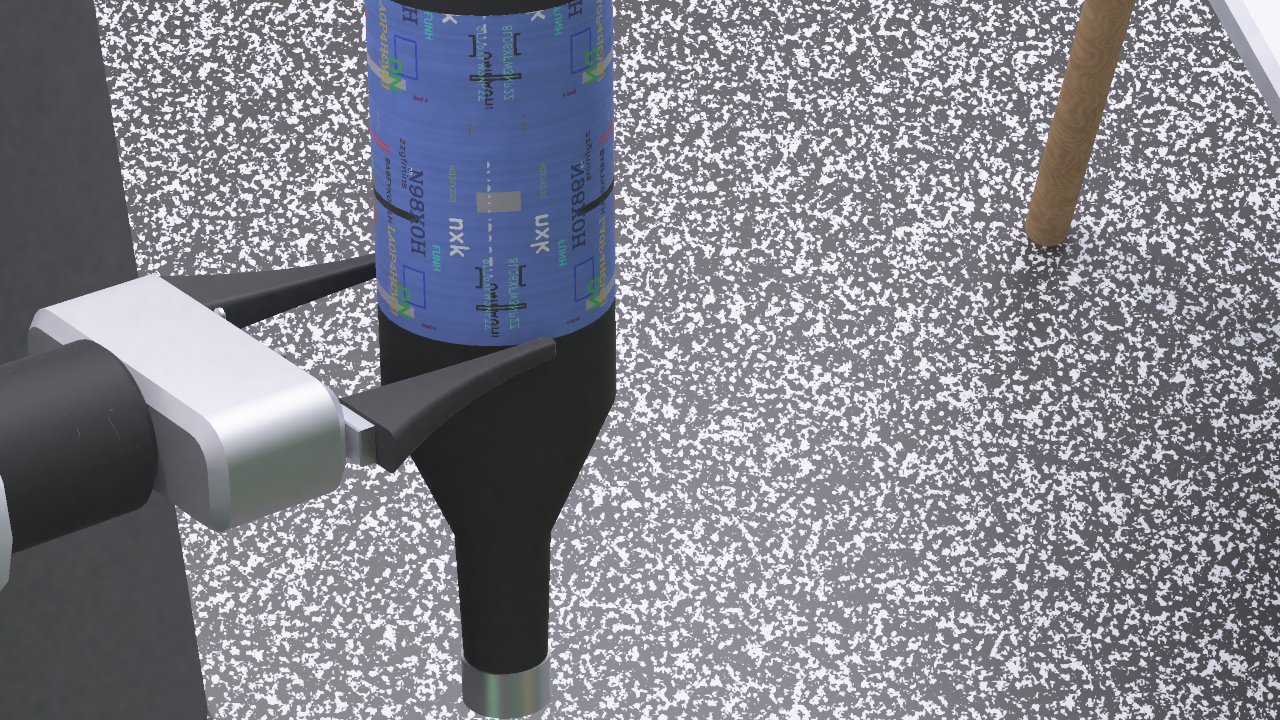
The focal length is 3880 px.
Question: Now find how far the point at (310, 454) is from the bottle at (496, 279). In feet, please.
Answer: Approximately 0.3 ft

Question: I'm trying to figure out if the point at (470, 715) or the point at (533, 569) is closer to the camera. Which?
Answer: The point at (533, 569)

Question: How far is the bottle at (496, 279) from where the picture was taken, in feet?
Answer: Approximately 3.9 ft

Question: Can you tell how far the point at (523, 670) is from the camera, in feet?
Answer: Approximately 4.2 ft

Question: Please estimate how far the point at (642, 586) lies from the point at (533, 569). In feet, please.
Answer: Approximately 3.5 ft

